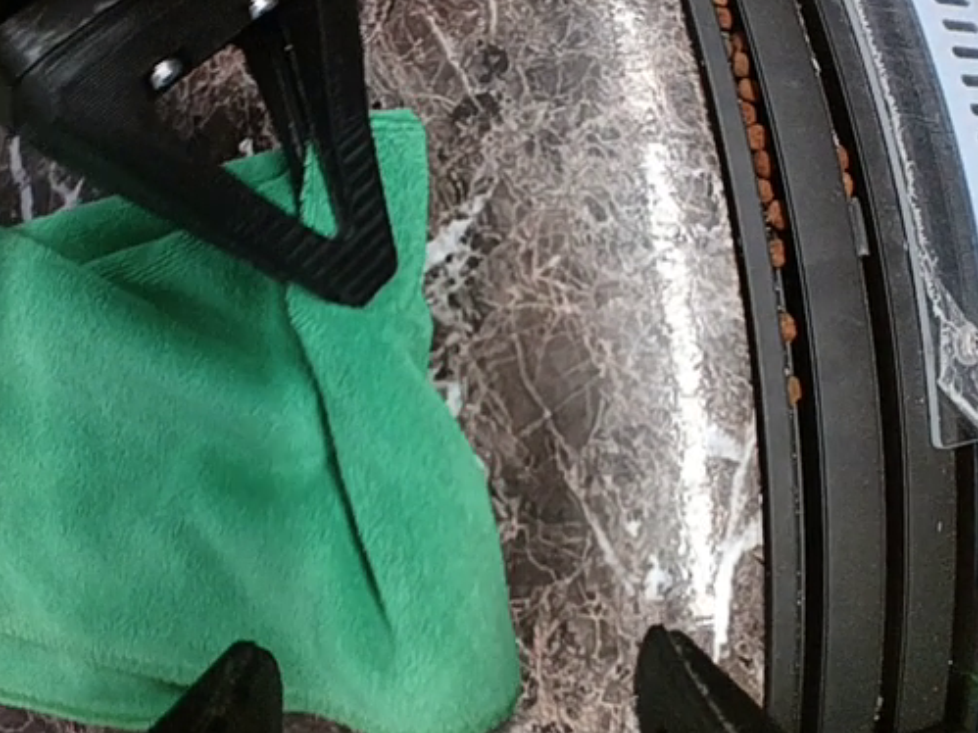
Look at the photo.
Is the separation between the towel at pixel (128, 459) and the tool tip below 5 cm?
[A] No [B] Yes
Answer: [A] No
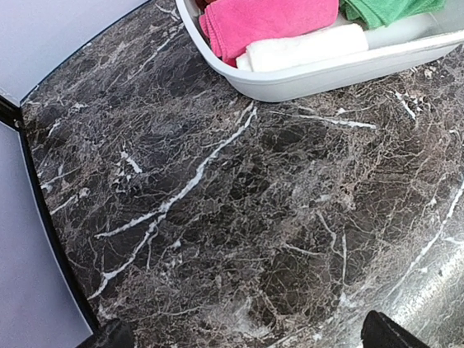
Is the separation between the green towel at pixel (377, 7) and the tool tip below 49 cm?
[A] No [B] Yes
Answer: [B] Yes
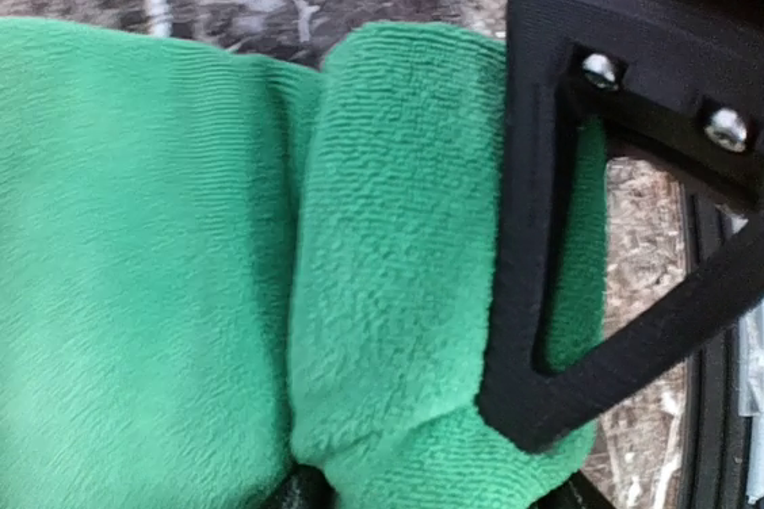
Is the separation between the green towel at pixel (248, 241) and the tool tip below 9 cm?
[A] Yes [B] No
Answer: [A] Yes
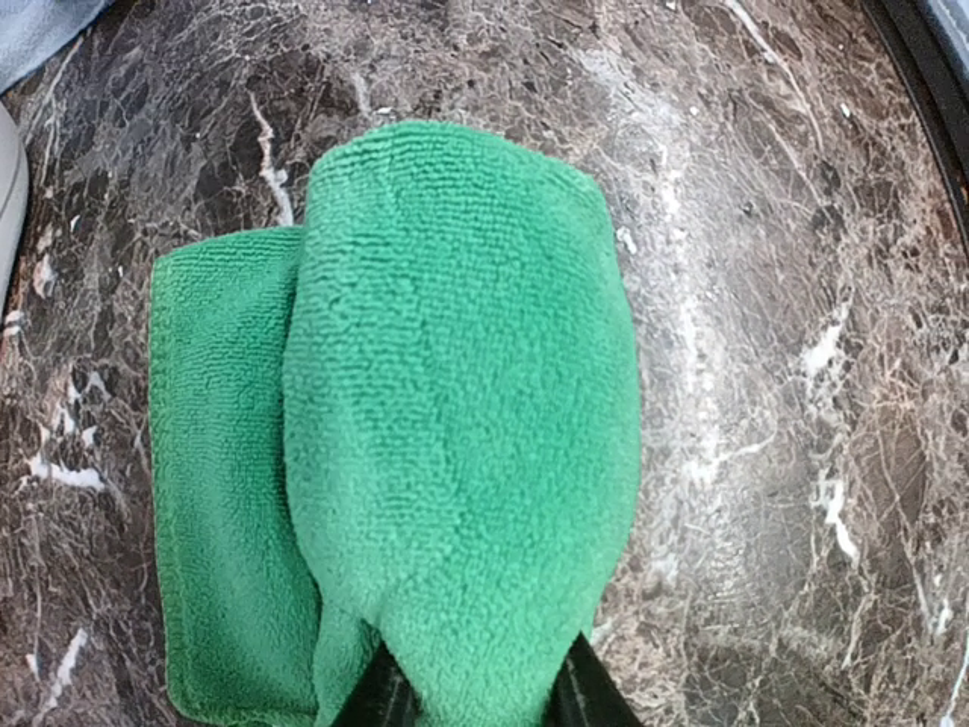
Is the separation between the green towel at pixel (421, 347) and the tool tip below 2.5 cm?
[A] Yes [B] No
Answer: [B] No
